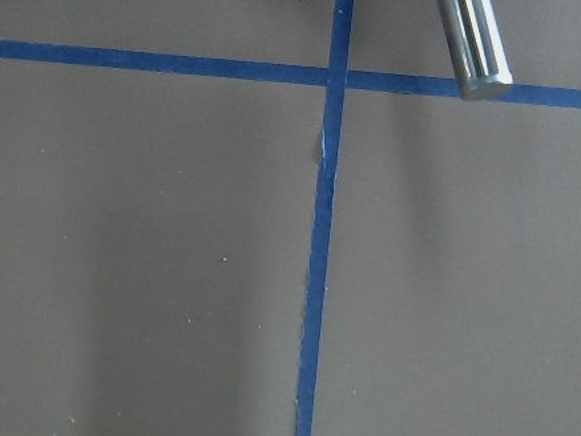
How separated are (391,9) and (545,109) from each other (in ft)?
0.32

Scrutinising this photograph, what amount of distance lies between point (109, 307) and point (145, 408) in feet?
0.20

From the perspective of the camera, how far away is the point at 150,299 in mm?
344

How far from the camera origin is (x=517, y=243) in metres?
0.33

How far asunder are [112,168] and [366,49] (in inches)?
6.06

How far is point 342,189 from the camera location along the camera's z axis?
1.095ft

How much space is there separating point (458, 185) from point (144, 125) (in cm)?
17.5

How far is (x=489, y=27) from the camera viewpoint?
0.21 m

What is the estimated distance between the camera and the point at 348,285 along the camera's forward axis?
1.103ft

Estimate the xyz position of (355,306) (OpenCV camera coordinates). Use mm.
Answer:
(36, 48, 337)

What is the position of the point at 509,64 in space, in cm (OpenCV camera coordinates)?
(11.8, -8.3, 32.5)

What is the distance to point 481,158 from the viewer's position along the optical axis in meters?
0.33

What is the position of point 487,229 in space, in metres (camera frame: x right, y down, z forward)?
(0.106, 0.006, 0.330)

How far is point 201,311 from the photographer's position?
343 millimetres

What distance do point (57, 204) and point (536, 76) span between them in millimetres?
271

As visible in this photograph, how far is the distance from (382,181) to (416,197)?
21mm

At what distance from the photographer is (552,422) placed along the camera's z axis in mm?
332

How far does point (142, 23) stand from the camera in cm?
33.7
